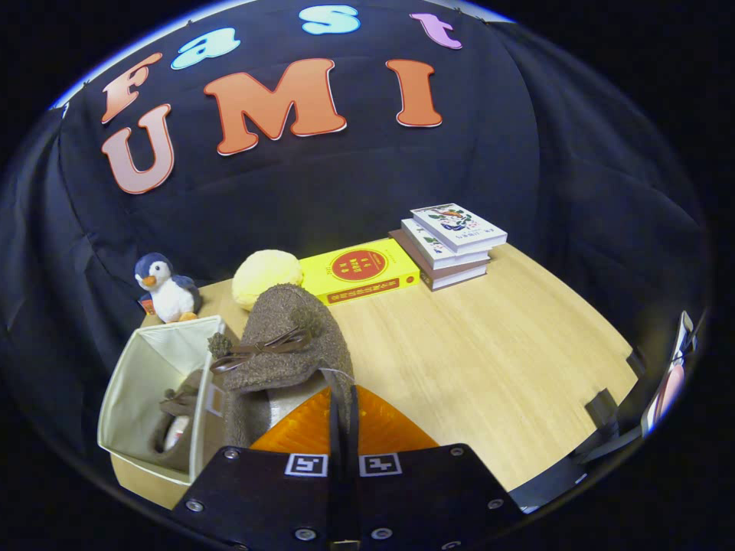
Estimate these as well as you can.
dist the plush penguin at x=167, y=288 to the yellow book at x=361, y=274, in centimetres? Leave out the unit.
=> 46
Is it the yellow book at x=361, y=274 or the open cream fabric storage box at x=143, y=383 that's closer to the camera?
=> open cream fabric storage box
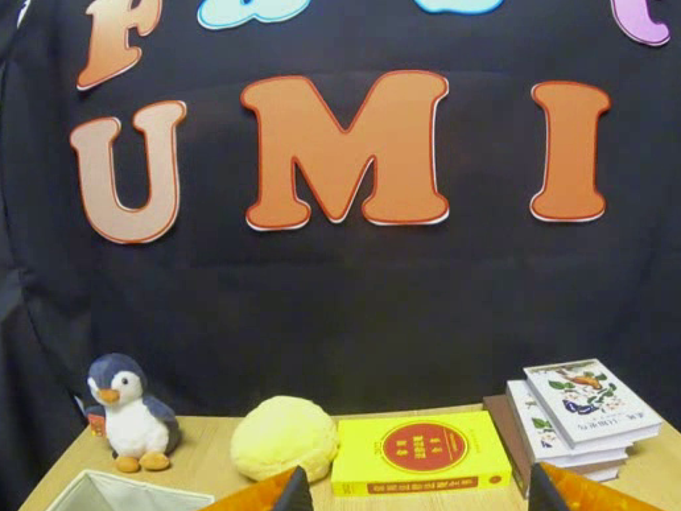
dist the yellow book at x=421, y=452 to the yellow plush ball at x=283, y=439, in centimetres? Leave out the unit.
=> 20
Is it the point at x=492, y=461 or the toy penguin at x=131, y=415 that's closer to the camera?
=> point at x=492, y=461
